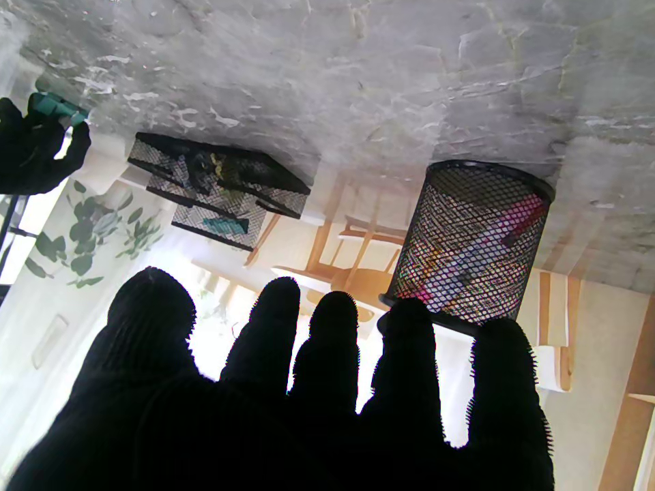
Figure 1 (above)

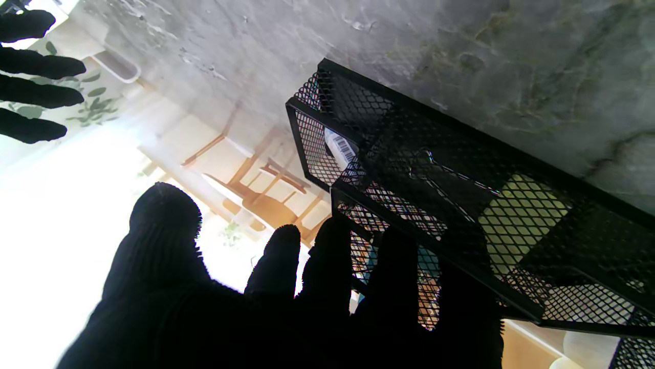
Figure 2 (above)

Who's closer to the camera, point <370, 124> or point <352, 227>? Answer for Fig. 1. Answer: It's point <370, 124>.
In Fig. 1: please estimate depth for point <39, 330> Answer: Depth: 0.967 meters.
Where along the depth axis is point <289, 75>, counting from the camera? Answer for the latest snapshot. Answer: 0.220 meters from the camera.
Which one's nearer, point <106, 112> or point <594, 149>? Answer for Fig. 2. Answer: Point <594, 149>, by the look of it.
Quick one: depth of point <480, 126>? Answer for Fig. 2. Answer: The depth is 0.131 meters.
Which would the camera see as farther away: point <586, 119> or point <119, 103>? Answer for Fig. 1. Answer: Point <119, 103>, by depth.
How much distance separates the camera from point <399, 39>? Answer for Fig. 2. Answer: Approximately 0.124 meters.
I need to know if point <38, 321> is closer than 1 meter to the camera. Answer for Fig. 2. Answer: yes
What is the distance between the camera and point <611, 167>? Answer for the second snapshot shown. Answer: The camera is 0.112 meters from point <611, 167>.
